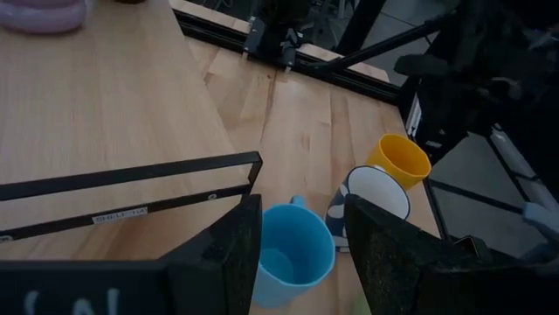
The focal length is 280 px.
Input: What's the range from the camera to the surface at (193, 190)? Use centimetres.
Output: 22.5 cm
Input: How far apart, point to point, are the surface at (334, 73) and the blue mug near (293, 255)? Use centimetres.
Output: 51.8 cm
Input: What depth does the camera see the blue mug near (293, 255) at? Use centimetres.
Output: 35.1 cm
Input: Note to self: check how much farther the surface at (334, 73) is from the camera than the surface at (307, 133). Use centimetres.
Output: 16.5 cm
Input: Let me know the depth of the surface at (239, 131). Use centimetres.
Output: 50.0 cm
Input: Work out how far the surface at (239, 131) is from the surface at (307, 133). Use centimetres.
Output: 13.8 cm
Input: Give me the range from the camera to the surface at (143, 36). Use centimetres.
Output: 34.6 cm
